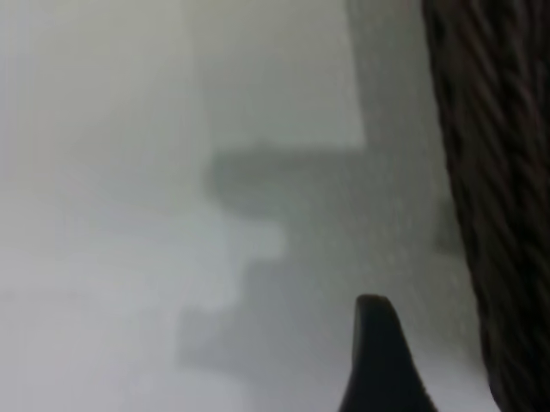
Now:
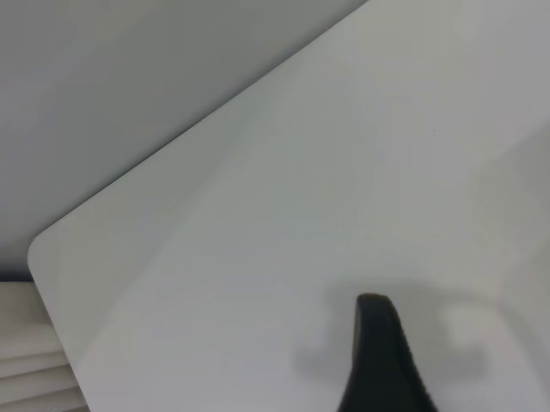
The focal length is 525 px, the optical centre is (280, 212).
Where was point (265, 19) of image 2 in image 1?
out of view
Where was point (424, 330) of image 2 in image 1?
[311, 229]
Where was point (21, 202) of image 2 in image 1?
out of view
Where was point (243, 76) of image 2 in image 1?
out of view
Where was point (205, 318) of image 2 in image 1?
out of view
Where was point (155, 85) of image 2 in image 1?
out of view
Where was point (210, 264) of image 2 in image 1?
out of view
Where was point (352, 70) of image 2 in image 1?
out of view
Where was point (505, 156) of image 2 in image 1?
out of view
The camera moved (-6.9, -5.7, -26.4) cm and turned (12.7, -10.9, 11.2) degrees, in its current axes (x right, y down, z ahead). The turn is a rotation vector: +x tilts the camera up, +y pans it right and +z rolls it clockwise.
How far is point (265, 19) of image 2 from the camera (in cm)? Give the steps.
Match in image 1: out of view, so can't triangulate
Depth ≈ 49.8 cm
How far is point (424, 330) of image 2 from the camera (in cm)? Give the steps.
Match in image 1: (311, 229)
Lens distortion: small
Corrected for the turn = (311, 229) rotated by (-12.7, 10.9, -11.2) degrees = (431, 333)
Shift in x = 431 - 424 = 7 px, too small to triangulate
Depth ≈ 48.6 cm
